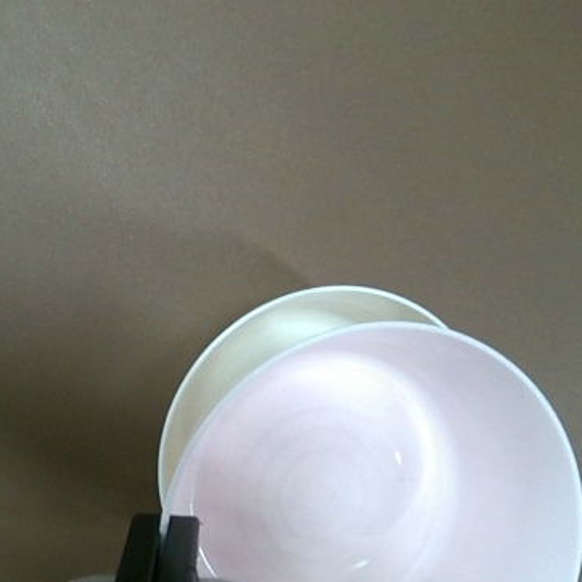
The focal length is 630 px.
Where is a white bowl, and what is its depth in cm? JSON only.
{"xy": [385, 478], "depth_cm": 20.2}
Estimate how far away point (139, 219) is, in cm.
23.5
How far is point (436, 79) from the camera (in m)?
0.249
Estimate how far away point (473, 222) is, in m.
0.260
